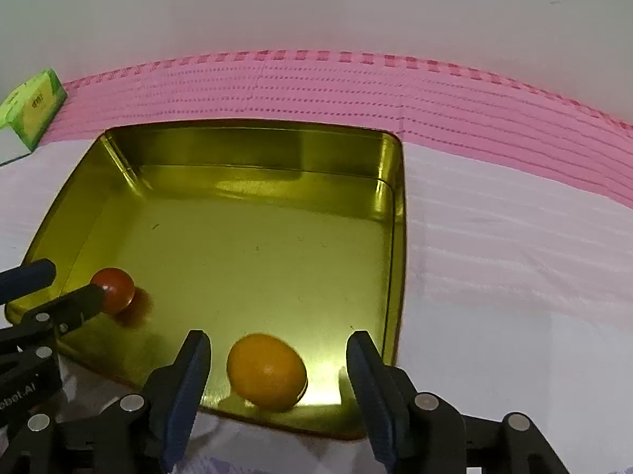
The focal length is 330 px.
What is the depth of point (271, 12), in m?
0.308
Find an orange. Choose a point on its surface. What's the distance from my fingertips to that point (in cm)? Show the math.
Where the fingertips would meet: pixel (280, 344), depth ≈ 12.9 cm
Orange: pixel (267, 371), depth ≈ 14.4 cm
Ahead = object depth - fingertip depth = 14.4 - 12.9 = 1.5 cm
Right of the fingertips ≈ -0.6 cm
Down from the fingertips ≈ 1.7 cm
Straight-line distance = √(ahead² + right² + down²) = √(1.5² + (-0.6)² + 1.7²) = 2.3 cm
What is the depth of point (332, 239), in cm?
21.5
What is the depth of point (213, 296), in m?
0.206
